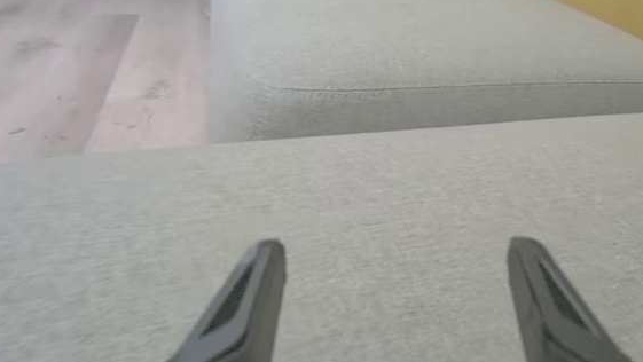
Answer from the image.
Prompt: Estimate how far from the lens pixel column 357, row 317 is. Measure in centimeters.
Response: 17.8 cm, roughly.

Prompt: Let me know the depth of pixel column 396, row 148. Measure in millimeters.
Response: I'd estimate 316 mm.

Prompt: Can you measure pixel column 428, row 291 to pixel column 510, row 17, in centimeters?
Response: Looks like 56.9 cm.

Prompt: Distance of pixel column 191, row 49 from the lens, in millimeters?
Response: That's 1775 mm.

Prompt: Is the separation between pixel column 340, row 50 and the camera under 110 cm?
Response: Yes

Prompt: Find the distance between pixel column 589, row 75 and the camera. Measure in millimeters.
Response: About 572 mm from the camera.

